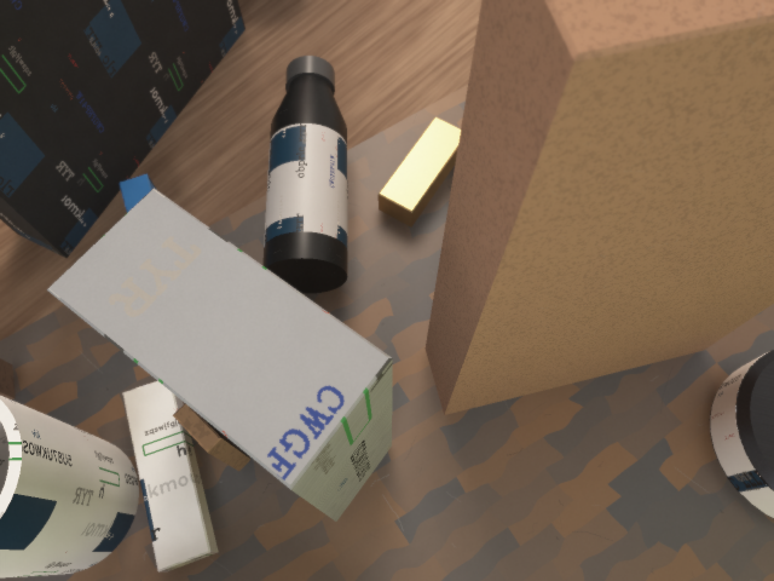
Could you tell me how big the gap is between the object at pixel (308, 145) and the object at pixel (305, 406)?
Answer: About 1.1 inches
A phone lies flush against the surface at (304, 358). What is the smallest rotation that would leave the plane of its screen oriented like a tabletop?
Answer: About 0 deg
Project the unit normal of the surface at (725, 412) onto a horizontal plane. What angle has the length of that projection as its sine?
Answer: About 90 deg
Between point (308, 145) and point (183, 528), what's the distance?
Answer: About 7.9 inches
